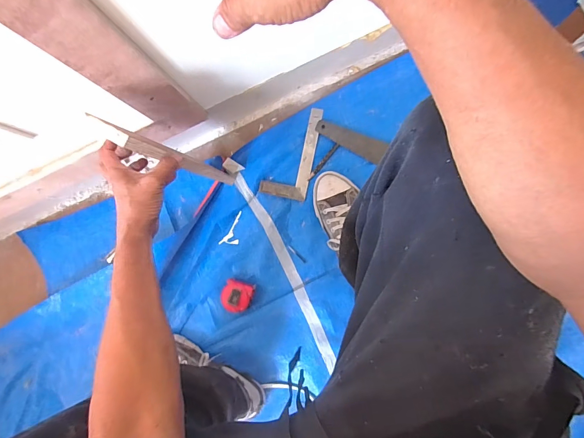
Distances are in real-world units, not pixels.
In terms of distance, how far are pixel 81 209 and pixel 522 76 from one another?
0.896m

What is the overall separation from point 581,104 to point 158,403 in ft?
1.385

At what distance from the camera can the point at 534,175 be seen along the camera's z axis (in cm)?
17.6

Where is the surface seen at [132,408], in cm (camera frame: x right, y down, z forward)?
(-16.1, 19.0, 34.8)

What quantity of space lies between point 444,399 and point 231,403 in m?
0.407

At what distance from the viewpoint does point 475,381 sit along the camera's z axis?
0.984 ft

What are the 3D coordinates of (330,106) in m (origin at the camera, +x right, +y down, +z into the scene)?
(0.082, -0.240, 0.739)

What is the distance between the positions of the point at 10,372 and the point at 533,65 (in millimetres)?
1094

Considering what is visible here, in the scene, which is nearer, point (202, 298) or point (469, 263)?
point (469, 263)

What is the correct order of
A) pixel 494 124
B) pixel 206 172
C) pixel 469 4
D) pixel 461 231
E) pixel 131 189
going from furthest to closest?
pixel 206 172, pixel 131 189, pixel 461 231, pixel 494 124, pixel 469 4

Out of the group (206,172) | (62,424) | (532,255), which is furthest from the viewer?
(206,172)

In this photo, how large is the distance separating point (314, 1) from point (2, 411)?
3.539 ft

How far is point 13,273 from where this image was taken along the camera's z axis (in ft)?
2.726

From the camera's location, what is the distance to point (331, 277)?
720 millimetres

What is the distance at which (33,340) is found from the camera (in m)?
0.770

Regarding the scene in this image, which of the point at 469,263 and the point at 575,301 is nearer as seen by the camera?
the point at 575,301

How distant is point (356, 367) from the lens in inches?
12.43

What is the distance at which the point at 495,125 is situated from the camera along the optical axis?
7.03 inches

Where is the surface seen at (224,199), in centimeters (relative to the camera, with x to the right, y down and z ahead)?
(-14.7, -4.2, 75.3)

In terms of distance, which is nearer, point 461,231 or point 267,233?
point 461,231

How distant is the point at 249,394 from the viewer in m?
0.672

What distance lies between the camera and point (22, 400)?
0.787 meters

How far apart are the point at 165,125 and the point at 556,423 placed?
0.676 m
